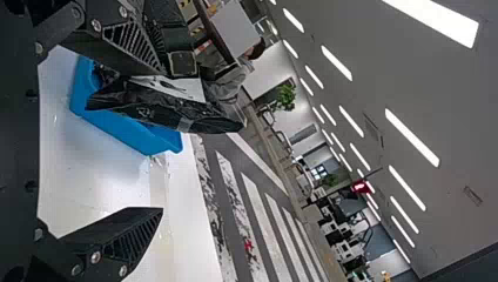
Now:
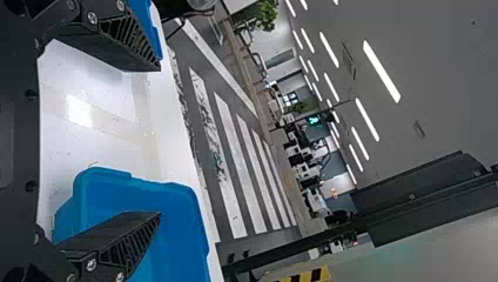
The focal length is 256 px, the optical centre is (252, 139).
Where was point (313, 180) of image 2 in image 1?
[357, 261]
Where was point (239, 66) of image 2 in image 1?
[264, 145]
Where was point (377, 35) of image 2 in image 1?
[398, 102]
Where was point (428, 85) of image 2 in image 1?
[467, 145]
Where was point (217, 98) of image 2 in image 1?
[245, 178]
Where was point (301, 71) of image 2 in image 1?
[325, 143]
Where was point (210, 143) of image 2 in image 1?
[240, 227]
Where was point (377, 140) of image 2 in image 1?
[423, 209]
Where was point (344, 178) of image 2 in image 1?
[394, 256]
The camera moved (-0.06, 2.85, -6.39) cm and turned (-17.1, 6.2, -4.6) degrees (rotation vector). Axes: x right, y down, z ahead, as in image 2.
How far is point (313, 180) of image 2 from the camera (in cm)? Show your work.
In image 1: (357, 261)
Lens distortion: small
Without the rotation = (357, 261) rotated by (17.1, -6.2, 4.6) degrees = (312, 180)
Parallax in x = 312 - 313 = -1 px, too small to triangulate
Estimated depth: about 931.5 cm
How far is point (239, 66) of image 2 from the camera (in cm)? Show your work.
In image 1: (264, 145)
Lens distortion: small
Without the rotation = (264, 145) rotated by (17.1, -6.2, 4.6) degrees = (239, 67)
Parallax in y = 67 - 66 = 1 px, too small to triangulate
Estimated depth: about 744.4 cm
